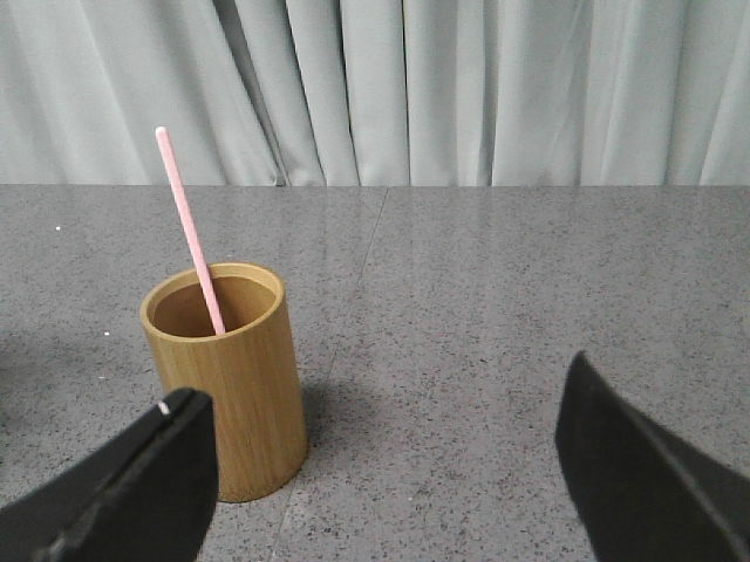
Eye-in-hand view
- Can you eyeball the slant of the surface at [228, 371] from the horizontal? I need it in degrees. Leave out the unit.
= 89
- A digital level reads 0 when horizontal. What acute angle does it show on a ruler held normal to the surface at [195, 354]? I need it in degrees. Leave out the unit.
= 1
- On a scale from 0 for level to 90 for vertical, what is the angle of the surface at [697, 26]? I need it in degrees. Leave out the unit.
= 89
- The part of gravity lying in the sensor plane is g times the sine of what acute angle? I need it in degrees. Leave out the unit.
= 58
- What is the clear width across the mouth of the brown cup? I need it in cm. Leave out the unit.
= 8
